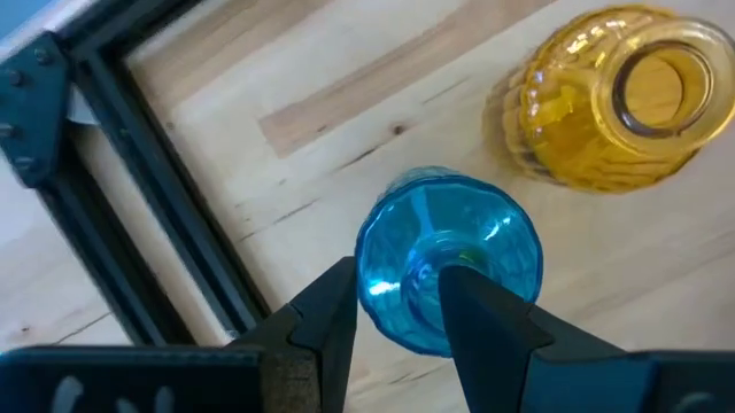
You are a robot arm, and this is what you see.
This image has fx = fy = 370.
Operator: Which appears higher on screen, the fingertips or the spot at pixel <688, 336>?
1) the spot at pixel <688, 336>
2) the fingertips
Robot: 2)
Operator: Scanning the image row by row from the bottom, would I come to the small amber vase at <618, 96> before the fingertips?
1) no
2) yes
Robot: 1)
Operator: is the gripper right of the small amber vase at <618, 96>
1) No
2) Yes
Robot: 1)
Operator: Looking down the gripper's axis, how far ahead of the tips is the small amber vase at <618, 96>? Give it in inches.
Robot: 0.4 inches
